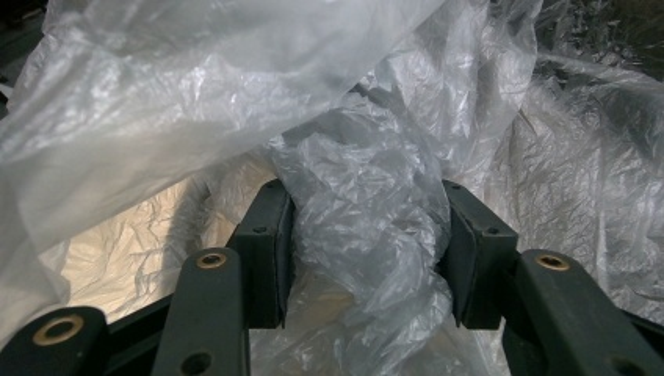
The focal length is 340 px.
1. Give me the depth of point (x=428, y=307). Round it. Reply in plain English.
That's 8 centimetres.
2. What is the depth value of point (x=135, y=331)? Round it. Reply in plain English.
About 6 centimetres from the camera.
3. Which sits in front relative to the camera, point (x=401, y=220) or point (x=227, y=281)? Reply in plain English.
Point (x=227, y=281), it seems.
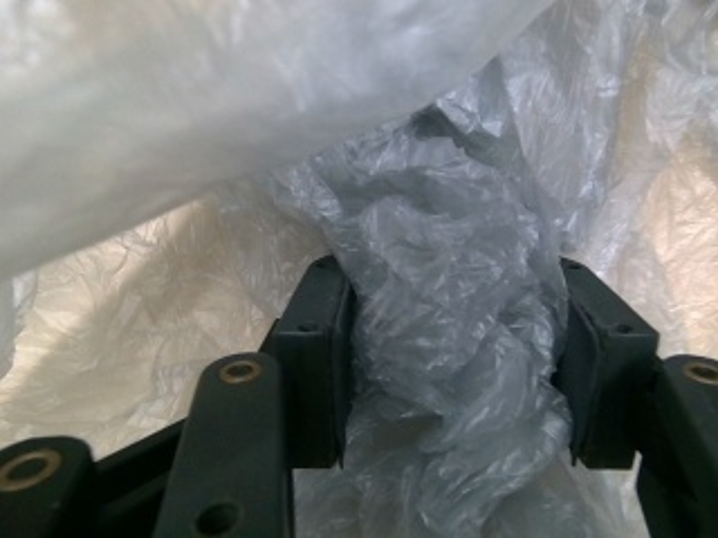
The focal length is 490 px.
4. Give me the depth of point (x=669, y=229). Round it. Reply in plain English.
That's 15 centimetres.
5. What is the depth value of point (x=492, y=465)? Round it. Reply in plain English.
About 9 centimetres from the camera.
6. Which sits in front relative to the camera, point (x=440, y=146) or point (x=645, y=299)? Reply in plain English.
Point (x=440, y=146), it seems.
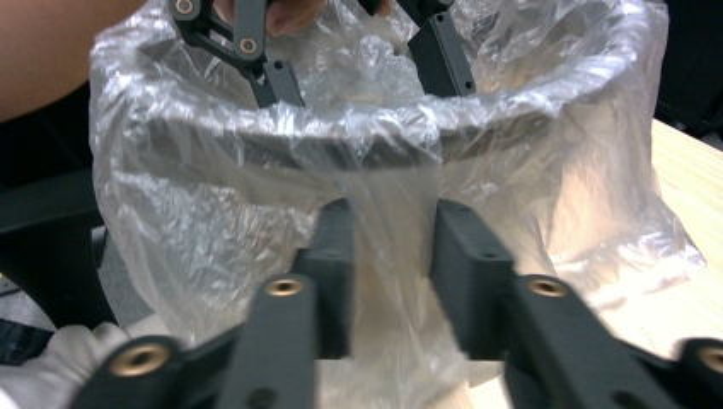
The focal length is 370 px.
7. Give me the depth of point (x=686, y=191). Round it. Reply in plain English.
That's 43 centimetres.
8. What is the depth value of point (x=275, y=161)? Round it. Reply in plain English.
About 9 centimetres from the camera.
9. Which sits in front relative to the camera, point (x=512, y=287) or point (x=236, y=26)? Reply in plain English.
Point (x=512, y=287), it seems.
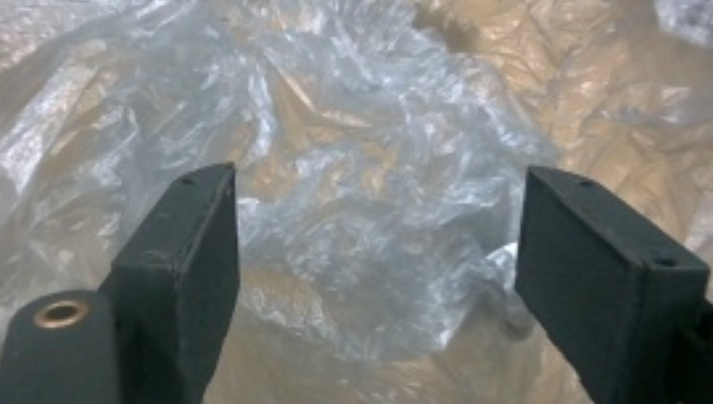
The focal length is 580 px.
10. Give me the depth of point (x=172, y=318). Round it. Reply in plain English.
That's 7 centimetres.
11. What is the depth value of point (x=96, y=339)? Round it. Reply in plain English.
About 6 centimetres from the camera.
